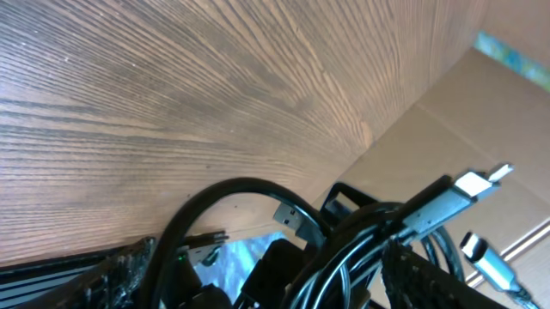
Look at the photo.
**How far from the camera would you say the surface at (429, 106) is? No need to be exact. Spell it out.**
eighty-three centimetres

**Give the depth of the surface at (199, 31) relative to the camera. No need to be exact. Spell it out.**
twenty-three centimetres

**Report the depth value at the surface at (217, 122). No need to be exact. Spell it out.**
thirty-three centimetres

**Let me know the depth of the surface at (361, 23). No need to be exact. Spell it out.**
thirty-seven centimetres

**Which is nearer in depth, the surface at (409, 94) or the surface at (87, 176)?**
the surface at (87, 176)

